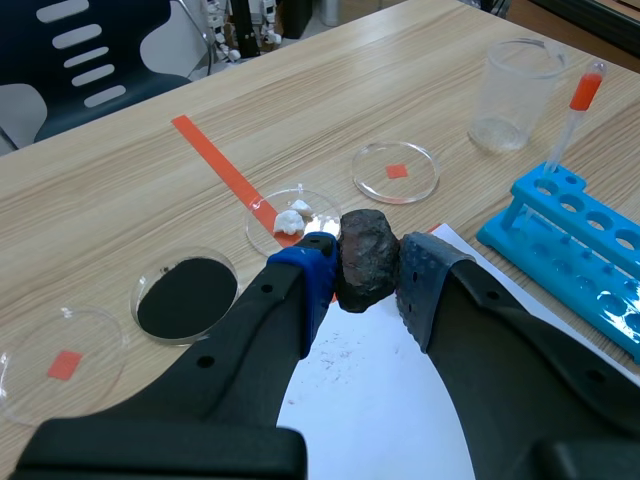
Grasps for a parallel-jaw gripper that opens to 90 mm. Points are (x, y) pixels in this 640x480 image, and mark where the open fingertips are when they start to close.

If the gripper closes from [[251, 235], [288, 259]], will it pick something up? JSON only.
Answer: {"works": false, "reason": "misses"}

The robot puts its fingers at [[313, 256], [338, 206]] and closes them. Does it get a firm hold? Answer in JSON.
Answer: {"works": false, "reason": "misses"}

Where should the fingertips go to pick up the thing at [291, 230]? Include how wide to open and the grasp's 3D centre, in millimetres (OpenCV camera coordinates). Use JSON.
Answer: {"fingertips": [[277, 211], [314, 233]], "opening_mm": 44, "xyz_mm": [-26, -23, 368]}

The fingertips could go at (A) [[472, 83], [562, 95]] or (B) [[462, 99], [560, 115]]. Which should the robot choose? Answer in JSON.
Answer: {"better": "A", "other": "slips"}

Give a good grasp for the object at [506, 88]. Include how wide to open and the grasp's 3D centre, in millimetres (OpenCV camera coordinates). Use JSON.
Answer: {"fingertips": [[473, 68], [563, 89]], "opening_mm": 90, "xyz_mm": [197, -172, 396]}

